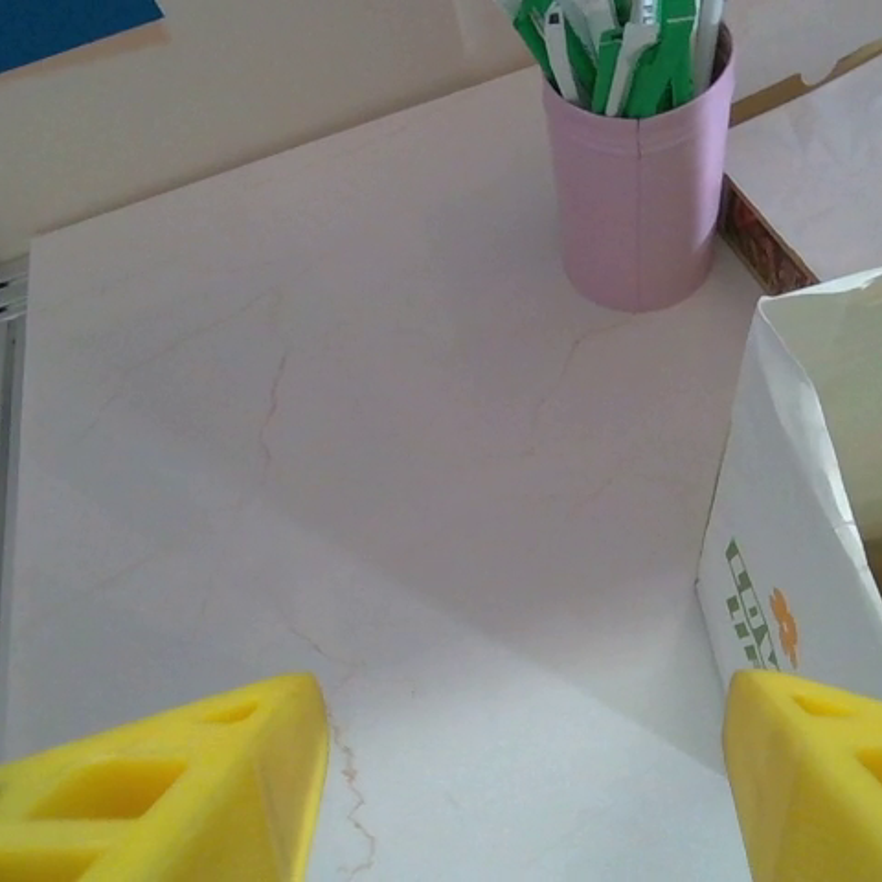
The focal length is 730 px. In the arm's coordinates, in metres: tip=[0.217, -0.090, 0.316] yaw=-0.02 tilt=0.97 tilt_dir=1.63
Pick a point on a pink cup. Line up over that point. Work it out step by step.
Pink cup: at (638, 186)
Spot straight below the gripper: (605, 813)
Offset right in the image ~ 0.044 m
Offset up in the image ~ 0.300 m
Image right, in the arm's axes = (cos(yaw), sin(yaw)) = (cos(-0.02), sin(-0.02)) = (1.000, -0.020)
Image up, in the arm's axes = (-sin(yaw), cos(yaw)) = (0.020, 1.000)
Move = offset right * image right + offset up * image up = 0.044 * (1.000, -0.020) + 0.300 * (0.020, 1.000) = (0.050, 0.299) m
New position = tip + move = (0.217, -0.090) + (0.050, 0.299) = (0.267, 0.209) m
Distance to move = sqrt(0.050**2 + 0.299**2) = 0.303 m
Lined up before moving (within 0.02 m)? 0.303 >= 0.02, so no
